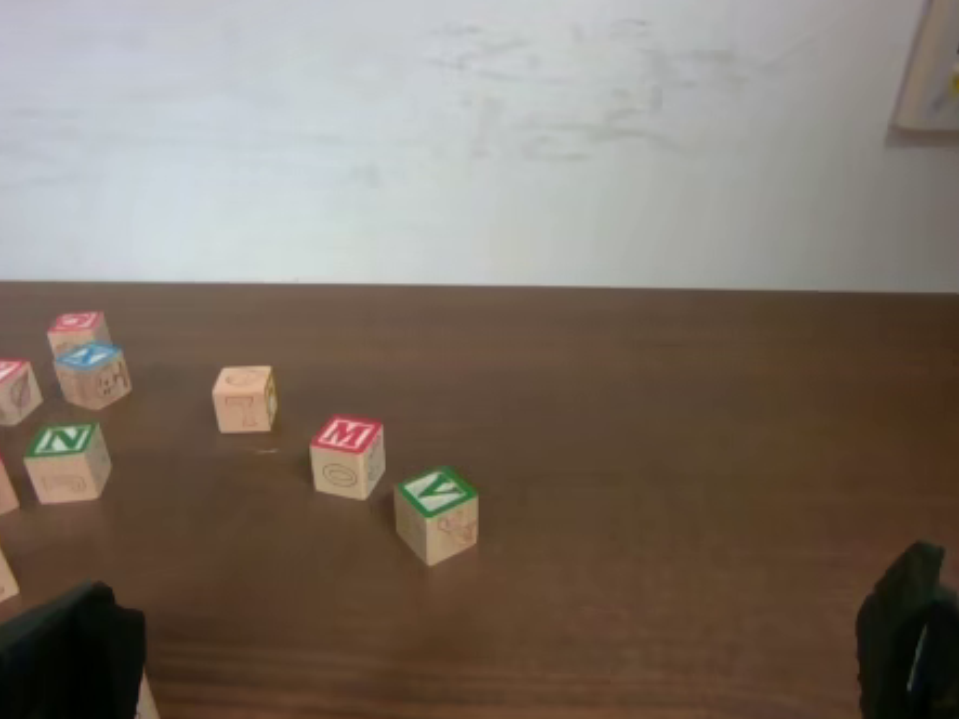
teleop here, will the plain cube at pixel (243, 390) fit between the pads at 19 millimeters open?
Nope
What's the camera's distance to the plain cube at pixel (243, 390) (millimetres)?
412 millimeters
